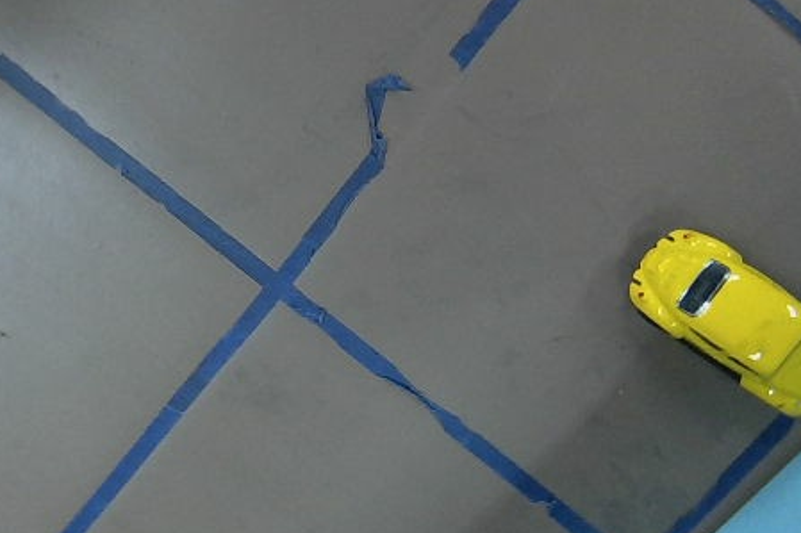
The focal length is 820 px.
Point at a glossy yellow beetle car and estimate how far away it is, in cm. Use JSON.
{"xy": [691, 286], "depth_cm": 37.0}
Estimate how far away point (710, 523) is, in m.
0.421
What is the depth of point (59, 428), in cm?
43.6
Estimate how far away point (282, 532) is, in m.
0.438
